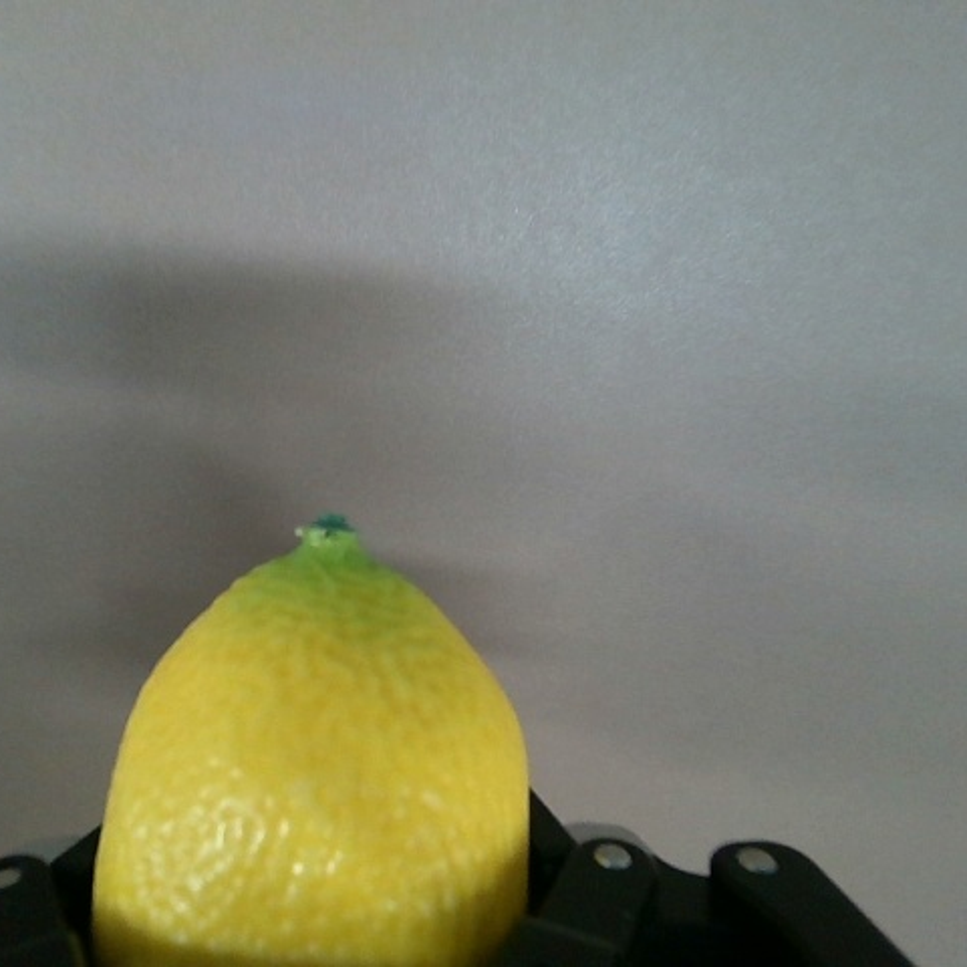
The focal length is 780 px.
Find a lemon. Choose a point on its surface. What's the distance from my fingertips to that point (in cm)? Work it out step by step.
Where the fingertips would meet: at (344, 770), depth ≈ 16.4 cm
Lemon: at (317, 806), depth ≈ 8.5 cm
Ahead = object depth − fingertip depth = 8.5 − 16.4 = -7.9 cm
Right of the fingertips ≈ 0.2 cm
Down from the fingertips ≈ -2.5 cm
Straight-line distance = √(ahead² + right² + down²) = √((-7.9)² + 0.2² + (-2.5)²) = 8.3 cm
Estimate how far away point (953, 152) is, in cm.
20.6
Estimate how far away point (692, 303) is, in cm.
21.8
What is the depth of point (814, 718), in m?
0.251
